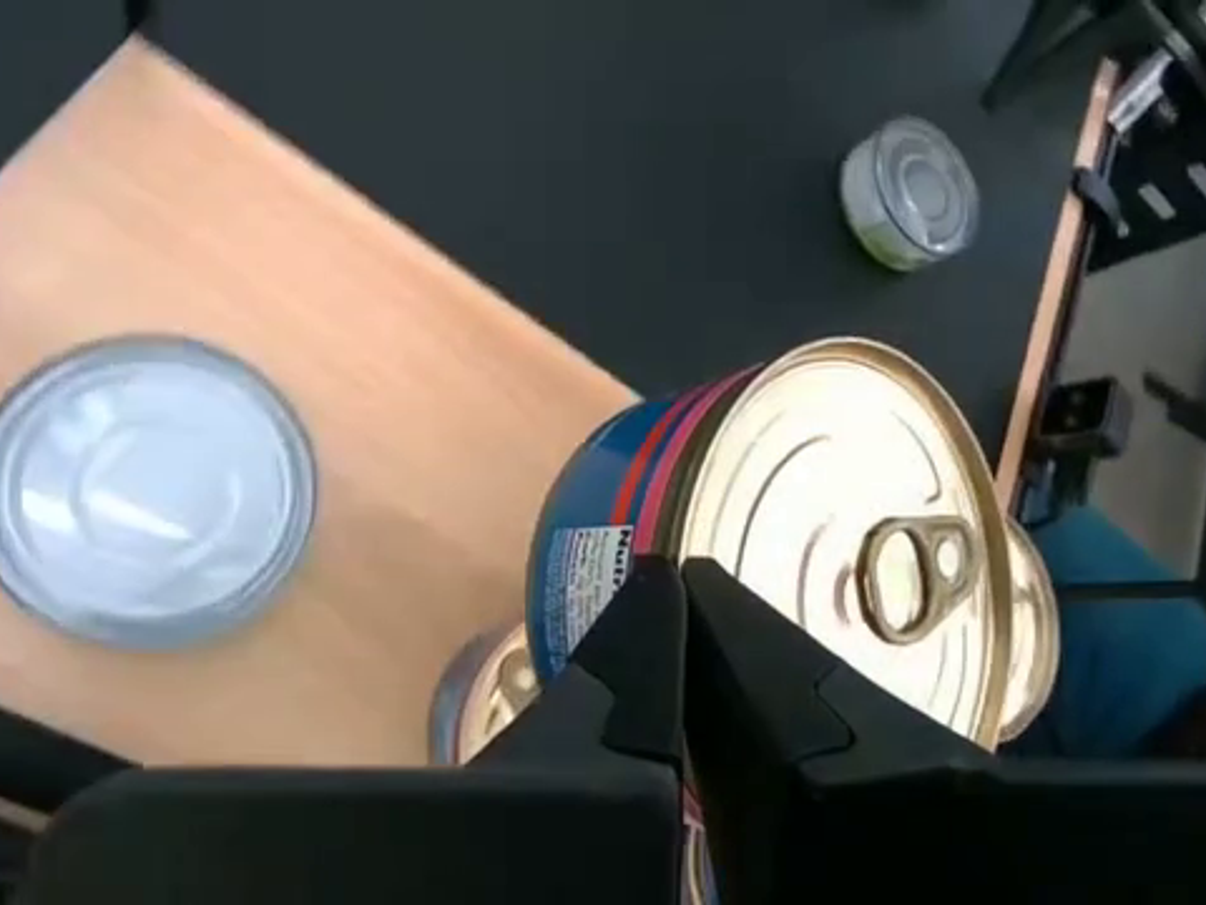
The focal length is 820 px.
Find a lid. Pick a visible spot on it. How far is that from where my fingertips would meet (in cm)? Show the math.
Where the fingertips would meet: pixel (667, 603), depth ≈ 11.0 cm
Lid: pixel (141, 463), depth ≈ 22.4 cm
Ahead = object depth − fingertip depth = 22.4 − 11.0 = 11.4 cm
Right of the fingertips ≈ -13.4 cm
Down from the fingertips ≈ -1.8 cm
Straight-line distance = √(ahead² + right² + down²) = √(11.4² + (-13.4)² + (-1.8)²) = 17.7 cm
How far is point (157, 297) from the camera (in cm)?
25.6
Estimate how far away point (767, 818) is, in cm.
6.4
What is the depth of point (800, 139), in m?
0.49
